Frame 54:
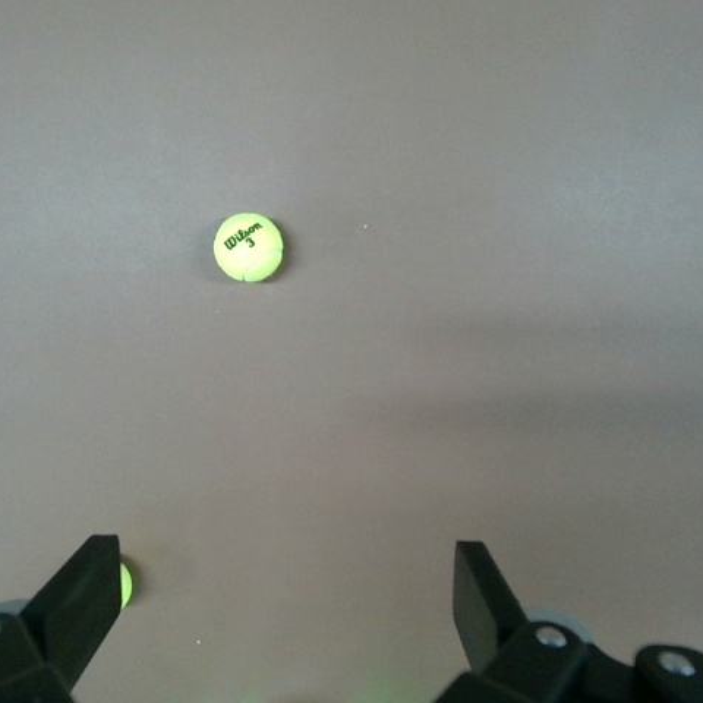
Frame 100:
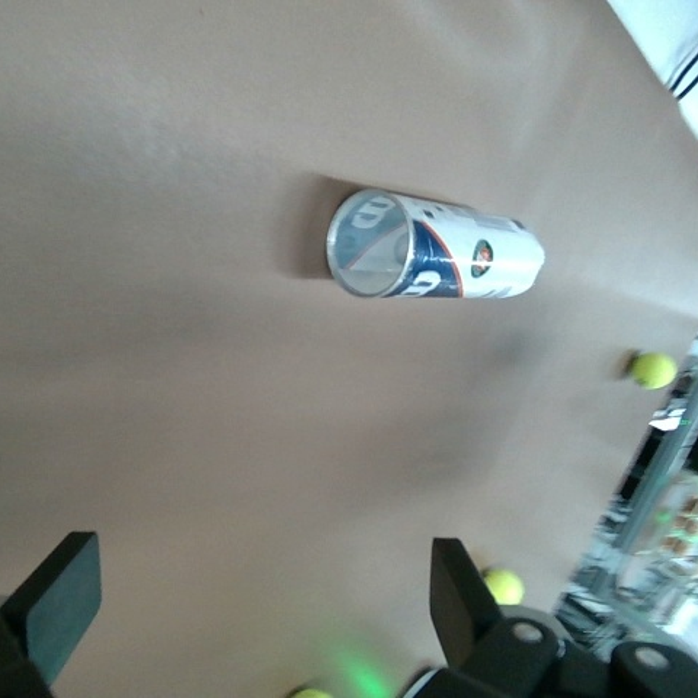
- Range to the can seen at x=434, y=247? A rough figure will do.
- 39cm
